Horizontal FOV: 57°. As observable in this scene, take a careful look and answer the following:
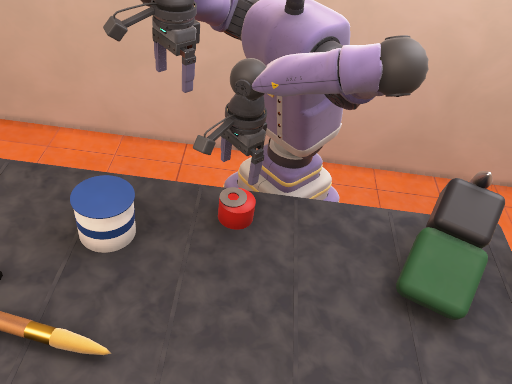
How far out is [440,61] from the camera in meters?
1.90

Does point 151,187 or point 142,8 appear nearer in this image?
point 151,187

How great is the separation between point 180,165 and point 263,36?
4.123 feet

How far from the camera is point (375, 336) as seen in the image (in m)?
0.78

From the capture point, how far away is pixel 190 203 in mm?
952

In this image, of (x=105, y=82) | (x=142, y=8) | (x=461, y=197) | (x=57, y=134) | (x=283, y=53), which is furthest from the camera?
(x=57, y=134)

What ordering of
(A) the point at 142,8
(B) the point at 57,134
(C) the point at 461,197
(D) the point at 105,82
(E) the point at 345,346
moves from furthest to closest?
(B) the point at 57,134, (D) the point at 105,82, (A) the point at 142,8, (C) the point at 461,197, (E) the point at 345,346

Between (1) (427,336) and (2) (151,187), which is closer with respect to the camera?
(1) (427,336)

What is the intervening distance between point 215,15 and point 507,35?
4.419 feet

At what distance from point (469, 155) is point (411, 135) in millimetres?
304

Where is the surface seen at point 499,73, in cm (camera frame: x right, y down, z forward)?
(98.3, -47.8, 191.7)

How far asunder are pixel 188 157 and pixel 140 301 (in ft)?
4.77

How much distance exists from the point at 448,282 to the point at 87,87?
1780 mm

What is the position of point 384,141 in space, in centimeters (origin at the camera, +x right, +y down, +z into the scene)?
(58.9, -23.1, 217.7)

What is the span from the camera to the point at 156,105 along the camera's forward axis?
6.970 ft

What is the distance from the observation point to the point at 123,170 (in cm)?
206.8

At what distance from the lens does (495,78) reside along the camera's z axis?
6.341 feet

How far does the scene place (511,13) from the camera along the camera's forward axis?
69.10 inches

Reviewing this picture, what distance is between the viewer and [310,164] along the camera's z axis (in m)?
1.23

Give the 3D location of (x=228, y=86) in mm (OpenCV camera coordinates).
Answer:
(-118, -452, 2036)

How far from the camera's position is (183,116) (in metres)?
2.15

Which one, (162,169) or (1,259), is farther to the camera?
(162,169)

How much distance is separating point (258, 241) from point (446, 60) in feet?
4.57
